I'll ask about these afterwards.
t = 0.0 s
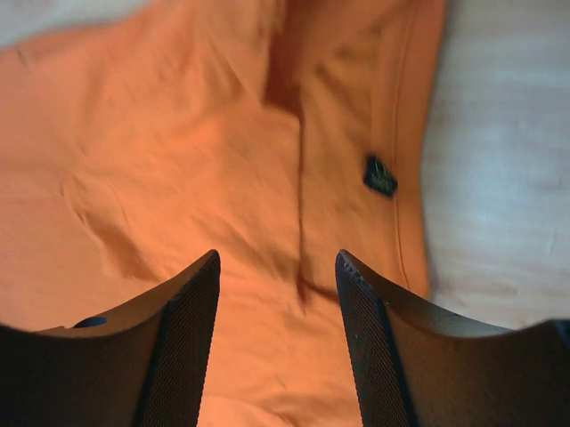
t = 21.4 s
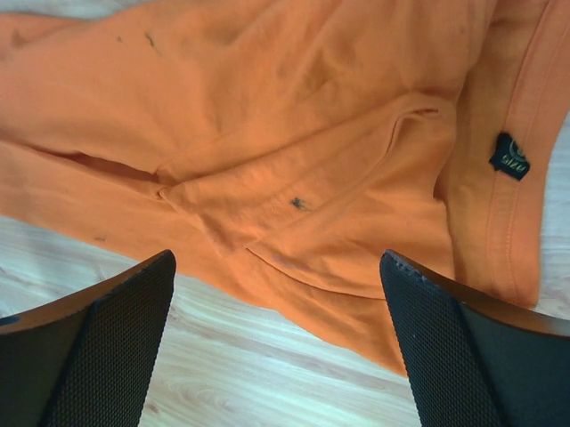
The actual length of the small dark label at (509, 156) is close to 2cm.
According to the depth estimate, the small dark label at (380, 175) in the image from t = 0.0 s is 16cm from the camera.
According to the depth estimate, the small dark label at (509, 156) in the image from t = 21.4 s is 15cm from the camera.
